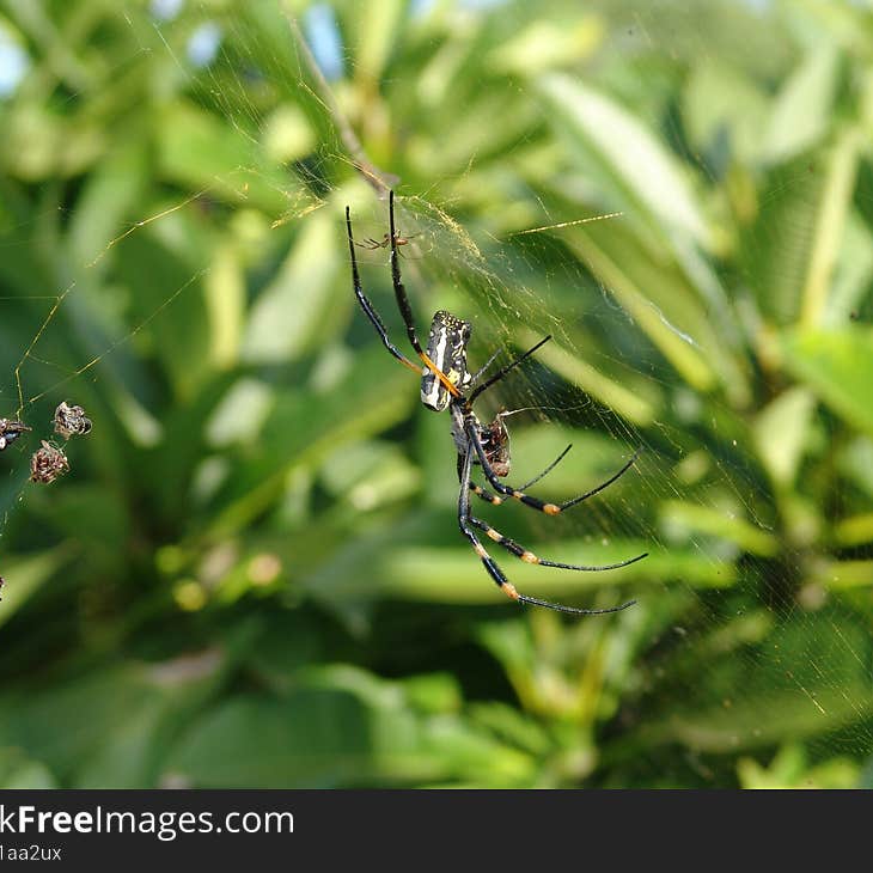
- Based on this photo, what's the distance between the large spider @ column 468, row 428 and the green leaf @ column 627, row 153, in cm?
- 20.5 cm
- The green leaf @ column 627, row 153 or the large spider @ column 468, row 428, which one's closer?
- the large spider
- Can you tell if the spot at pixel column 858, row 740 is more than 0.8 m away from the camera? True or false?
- false
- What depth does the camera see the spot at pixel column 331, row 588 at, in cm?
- 55.5 cm
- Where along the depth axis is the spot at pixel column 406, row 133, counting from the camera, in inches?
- 31.0 in
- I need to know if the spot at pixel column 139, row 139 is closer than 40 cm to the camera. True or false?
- false
